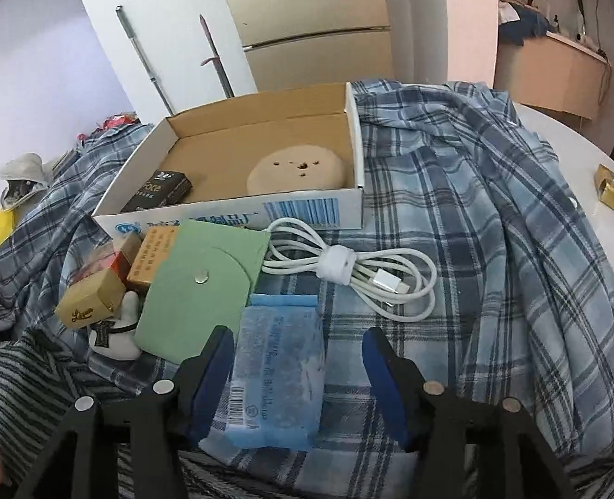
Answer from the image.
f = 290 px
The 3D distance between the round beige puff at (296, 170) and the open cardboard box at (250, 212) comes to 0.061 meters.
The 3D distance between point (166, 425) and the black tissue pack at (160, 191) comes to 0.231 meters.
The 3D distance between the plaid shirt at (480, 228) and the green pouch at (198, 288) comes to 0.193 meters.
